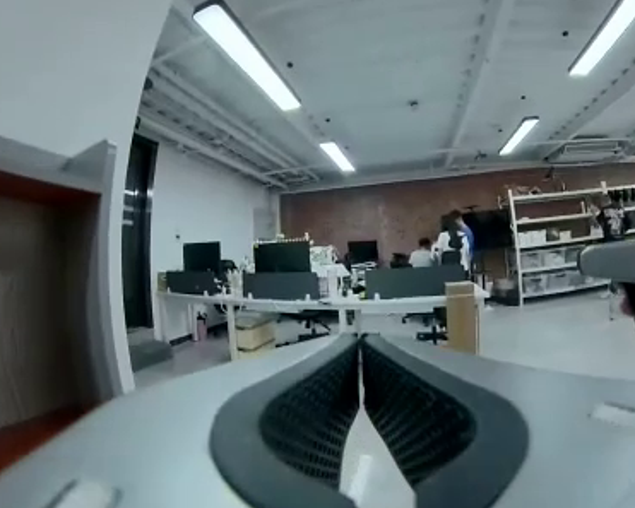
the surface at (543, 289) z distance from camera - 332.6 cm
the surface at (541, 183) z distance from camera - 357.5 cm
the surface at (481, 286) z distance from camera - 410.9 cm
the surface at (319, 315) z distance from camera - 295.7 cm
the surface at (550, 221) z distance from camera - 332.7 cm
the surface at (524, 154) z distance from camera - 352.6 cm
